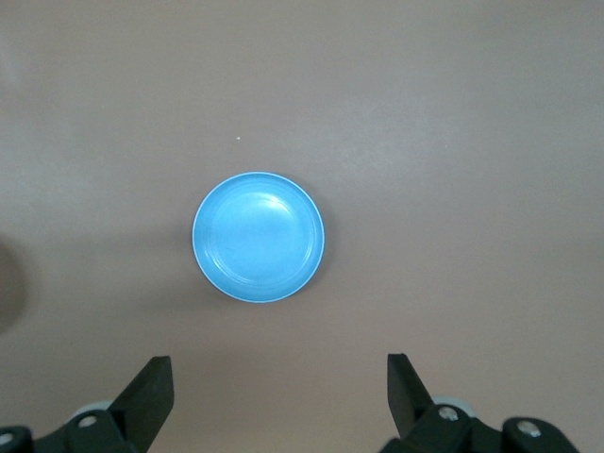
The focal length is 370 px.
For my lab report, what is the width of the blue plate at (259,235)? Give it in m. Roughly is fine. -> 0.20 m
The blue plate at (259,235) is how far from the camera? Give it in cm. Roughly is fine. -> 56 cm
